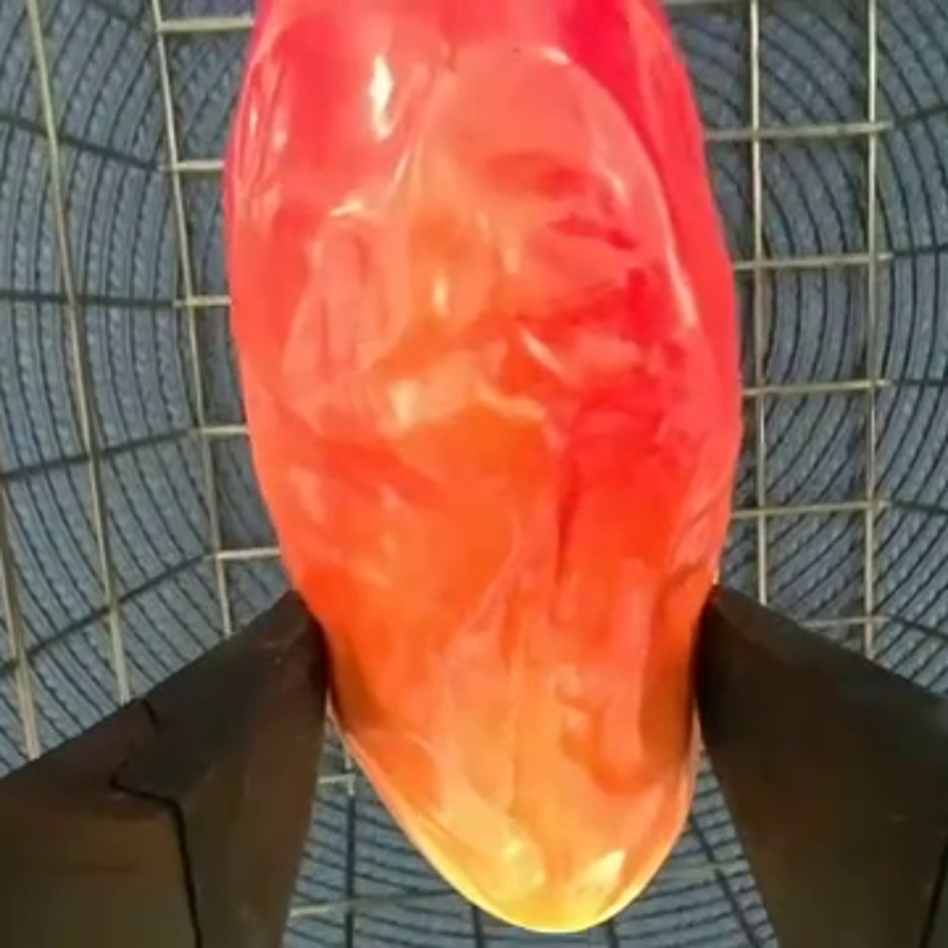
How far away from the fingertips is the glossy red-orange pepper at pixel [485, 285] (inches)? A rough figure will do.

2 inches.

